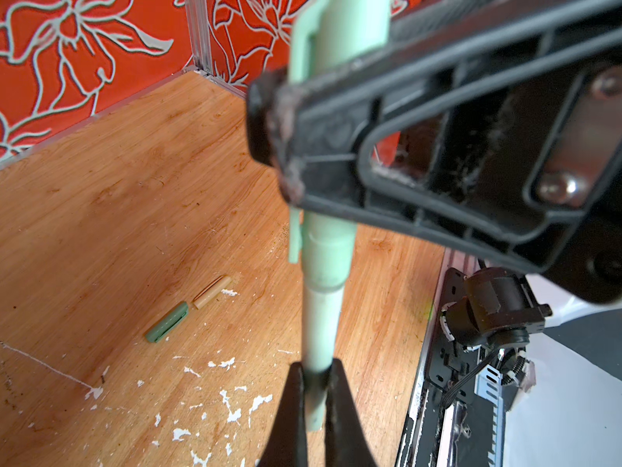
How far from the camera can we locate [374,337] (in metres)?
0.40

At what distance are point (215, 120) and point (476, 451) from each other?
0.69 meters

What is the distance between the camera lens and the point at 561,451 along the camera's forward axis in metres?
0.37

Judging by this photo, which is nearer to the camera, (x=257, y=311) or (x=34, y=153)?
(x=257, y=311)

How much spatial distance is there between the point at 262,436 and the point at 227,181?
37.6 cm

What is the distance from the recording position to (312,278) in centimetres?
6.9

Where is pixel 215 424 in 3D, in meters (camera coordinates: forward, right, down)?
(0.310, -0.111, 0.208)

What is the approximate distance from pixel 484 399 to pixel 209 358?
39.1 centimetres

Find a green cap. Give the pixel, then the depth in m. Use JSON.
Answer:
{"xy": [167, 322], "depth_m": 0.343}

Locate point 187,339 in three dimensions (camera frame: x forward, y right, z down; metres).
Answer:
(0.347, -0.163, 0.130)

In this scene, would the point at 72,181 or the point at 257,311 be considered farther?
the point at 72,181

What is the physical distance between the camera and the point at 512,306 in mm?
328

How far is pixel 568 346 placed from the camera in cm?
45.5

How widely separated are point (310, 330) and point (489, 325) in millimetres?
358

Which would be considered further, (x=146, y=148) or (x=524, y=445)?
(x=146, y=148)

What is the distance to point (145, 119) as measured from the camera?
53.0cm

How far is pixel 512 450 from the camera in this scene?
0.36 m

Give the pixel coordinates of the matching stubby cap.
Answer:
[329,250]

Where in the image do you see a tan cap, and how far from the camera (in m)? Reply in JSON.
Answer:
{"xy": [212, 292], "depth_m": 0.374}

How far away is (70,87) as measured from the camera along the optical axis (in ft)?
1.55
